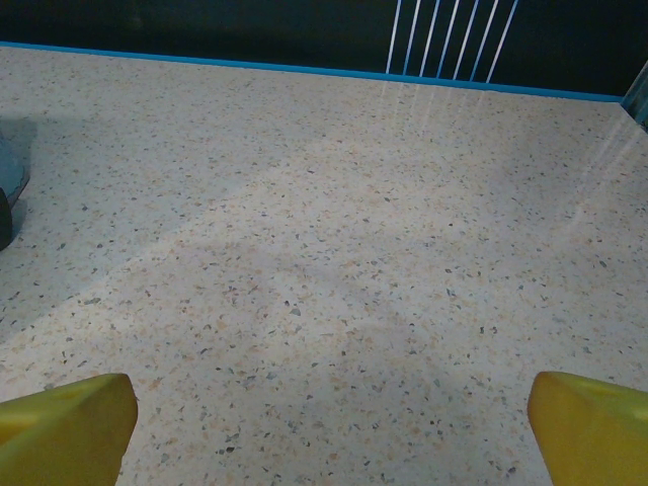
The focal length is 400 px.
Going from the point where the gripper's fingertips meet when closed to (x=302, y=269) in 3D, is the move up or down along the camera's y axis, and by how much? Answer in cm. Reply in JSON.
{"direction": "up", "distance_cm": 2.2}

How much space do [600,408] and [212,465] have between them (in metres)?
0.134

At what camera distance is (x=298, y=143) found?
30.6 centimetres

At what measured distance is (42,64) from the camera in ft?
1.207

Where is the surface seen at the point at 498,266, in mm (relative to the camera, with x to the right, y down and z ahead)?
(102, 12, 232)

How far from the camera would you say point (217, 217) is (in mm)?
244

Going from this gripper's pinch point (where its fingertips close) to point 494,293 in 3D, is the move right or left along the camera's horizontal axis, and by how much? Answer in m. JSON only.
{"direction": "right", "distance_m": 0.092}

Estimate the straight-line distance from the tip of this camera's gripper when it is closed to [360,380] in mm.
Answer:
90

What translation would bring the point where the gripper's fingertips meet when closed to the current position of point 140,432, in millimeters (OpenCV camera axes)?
(-75, 40, 64)

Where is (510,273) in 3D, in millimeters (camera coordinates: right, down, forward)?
(107, 16, 229)

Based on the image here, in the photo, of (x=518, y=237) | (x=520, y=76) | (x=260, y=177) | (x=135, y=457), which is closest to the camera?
(x=135, y=457)

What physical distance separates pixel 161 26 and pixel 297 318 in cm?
37.5

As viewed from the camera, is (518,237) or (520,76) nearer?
(518,237)

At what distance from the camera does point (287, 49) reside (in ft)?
1.387

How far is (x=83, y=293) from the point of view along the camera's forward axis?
20.0 centimetres

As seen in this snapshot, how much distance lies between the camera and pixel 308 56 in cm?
42.7

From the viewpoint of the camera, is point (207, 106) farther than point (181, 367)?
Yes

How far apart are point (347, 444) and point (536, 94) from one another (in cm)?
42.1

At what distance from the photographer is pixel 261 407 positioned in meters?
0.167

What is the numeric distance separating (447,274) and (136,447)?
17.1 cm

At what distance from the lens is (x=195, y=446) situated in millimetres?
155

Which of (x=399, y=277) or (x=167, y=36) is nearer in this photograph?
(x=399, y=277)

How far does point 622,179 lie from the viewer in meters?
0.304

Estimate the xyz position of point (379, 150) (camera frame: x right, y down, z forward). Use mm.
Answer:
(42, -75, 307)

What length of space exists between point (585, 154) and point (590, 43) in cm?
16.1

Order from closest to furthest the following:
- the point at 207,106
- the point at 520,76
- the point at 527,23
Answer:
the point at 207,106 < the point at 527,23 < the point at 520,76

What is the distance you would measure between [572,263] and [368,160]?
0.496ft
